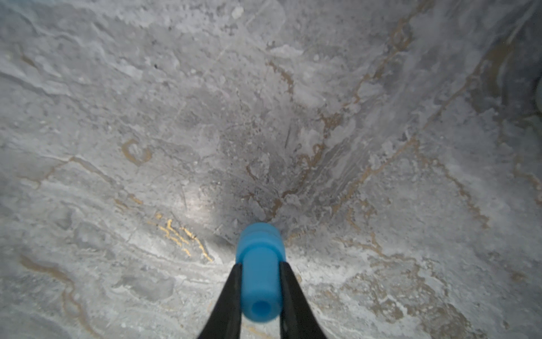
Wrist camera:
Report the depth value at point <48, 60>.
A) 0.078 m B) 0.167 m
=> A
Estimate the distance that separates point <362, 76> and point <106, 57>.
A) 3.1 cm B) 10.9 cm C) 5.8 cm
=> B
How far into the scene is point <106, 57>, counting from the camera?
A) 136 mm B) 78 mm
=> B
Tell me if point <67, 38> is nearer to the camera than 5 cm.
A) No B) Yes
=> A
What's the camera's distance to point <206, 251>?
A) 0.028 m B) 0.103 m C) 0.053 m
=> B
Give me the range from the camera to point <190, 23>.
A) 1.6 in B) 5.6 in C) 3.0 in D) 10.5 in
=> C
